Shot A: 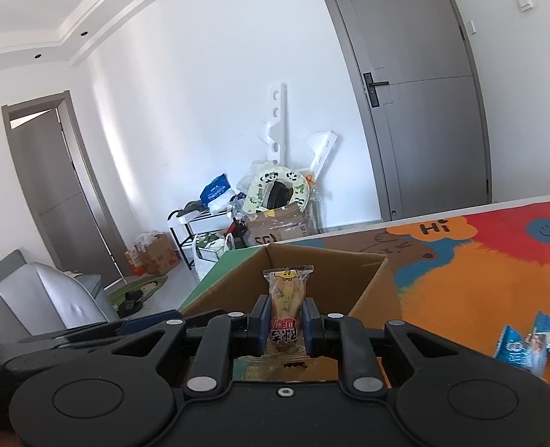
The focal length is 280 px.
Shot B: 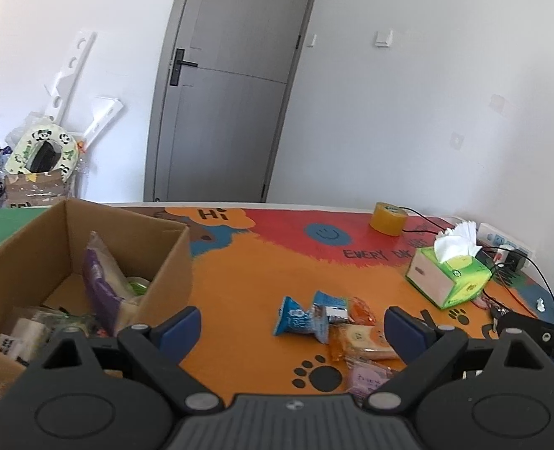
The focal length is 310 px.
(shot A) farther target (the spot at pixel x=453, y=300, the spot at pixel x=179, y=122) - The spot at pixel x=179, y=122
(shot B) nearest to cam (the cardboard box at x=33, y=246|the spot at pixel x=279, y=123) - The cardboard box at x=33, y=246
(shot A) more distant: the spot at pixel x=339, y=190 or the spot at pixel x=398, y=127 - The spot at pixel x=339, y=190
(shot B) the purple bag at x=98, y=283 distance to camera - 0.24 meters
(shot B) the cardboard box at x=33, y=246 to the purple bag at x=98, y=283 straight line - 0.09 meters
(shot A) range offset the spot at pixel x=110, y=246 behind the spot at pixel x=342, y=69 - 0.92 meters
